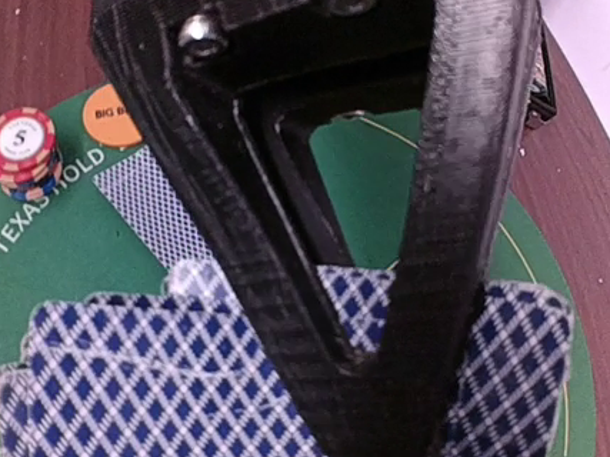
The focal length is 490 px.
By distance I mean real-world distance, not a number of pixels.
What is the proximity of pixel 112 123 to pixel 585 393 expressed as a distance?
1.298 ft

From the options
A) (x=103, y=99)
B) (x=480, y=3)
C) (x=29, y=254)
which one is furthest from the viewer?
(x=103, y=99)

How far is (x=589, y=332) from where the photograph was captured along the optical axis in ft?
1.157

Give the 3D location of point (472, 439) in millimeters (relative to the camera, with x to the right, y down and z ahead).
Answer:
(24, 30, 61)

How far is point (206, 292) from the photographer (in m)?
0.073

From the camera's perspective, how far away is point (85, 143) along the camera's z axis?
0.273 metres

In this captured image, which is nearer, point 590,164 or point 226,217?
point 226,217

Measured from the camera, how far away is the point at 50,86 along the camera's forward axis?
0.282 metres

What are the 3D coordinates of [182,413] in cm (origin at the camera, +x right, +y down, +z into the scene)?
(-1.7, 2.5, 6.2)

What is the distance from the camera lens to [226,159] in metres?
0.067

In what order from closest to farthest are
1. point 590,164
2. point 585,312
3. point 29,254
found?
point 29,254 → point 585,312 → point 590,164

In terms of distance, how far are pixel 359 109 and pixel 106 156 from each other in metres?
0.228

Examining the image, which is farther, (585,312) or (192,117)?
(585,312)

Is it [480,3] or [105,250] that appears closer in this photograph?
[480,3]

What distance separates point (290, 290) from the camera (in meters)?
0.064

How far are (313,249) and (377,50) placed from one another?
3.4 centimetres

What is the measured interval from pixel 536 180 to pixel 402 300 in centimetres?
39.2

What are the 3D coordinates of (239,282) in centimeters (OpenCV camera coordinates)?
(-0.9, 0.7, 6.7)

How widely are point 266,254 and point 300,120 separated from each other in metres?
0.037

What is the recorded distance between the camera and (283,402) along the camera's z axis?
0.068 m

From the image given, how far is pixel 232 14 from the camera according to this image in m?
0.059

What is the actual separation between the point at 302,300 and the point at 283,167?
1.22 inches

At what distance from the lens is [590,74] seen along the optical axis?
1.635 ft
